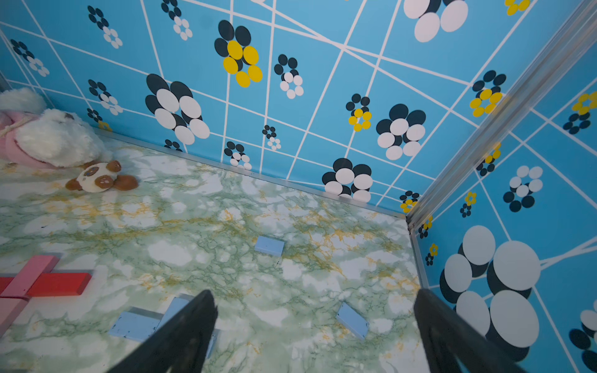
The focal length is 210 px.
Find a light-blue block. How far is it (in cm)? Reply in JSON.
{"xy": [270, 246], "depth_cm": 46.1}
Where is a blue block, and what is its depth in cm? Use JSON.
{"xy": [347, 316], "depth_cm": 40.5}
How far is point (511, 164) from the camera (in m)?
0.43
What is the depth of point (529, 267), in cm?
36.7
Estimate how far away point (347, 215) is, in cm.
60.0
